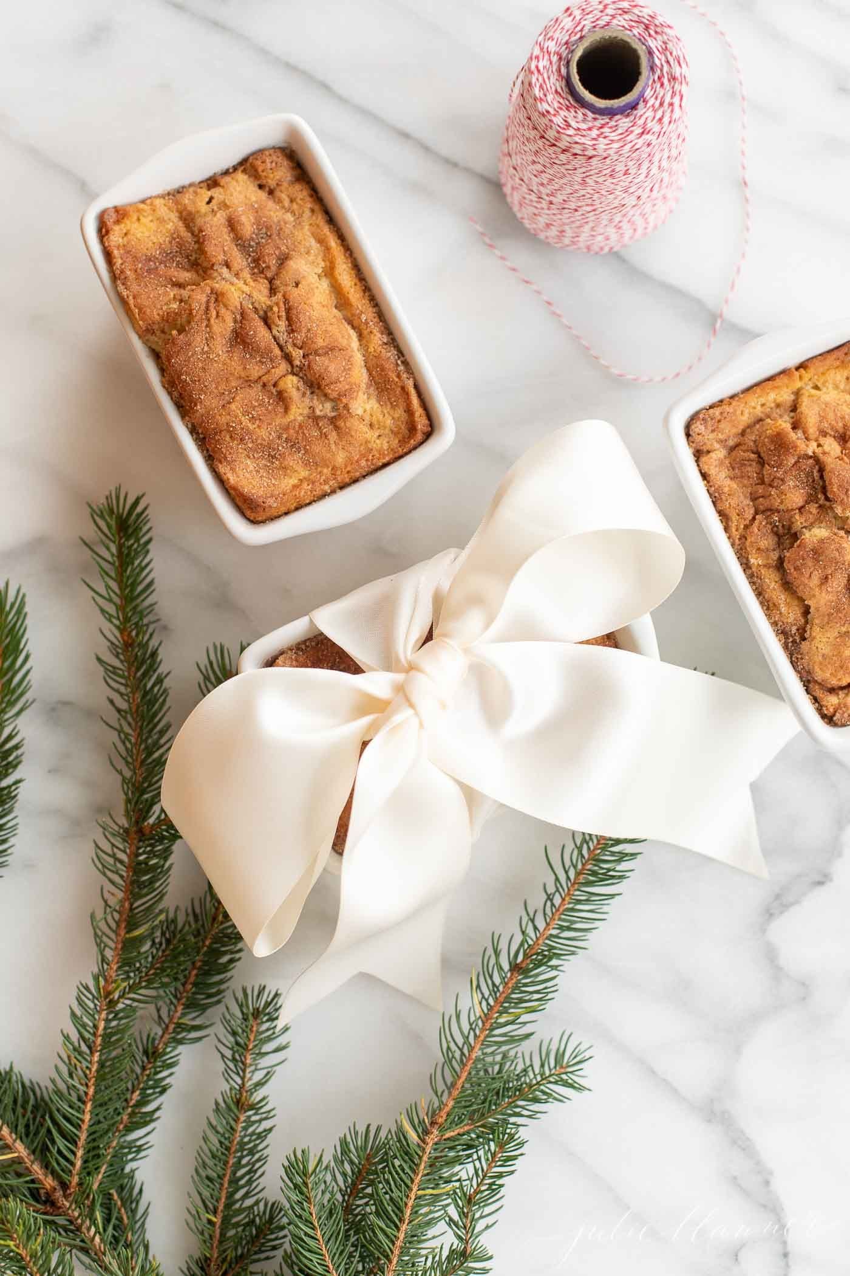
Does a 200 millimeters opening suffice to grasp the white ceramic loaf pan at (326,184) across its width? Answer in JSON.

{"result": true}

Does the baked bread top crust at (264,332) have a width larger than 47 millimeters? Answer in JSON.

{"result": true}

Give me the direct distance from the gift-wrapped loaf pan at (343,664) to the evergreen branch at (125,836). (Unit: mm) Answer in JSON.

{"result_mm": 105}

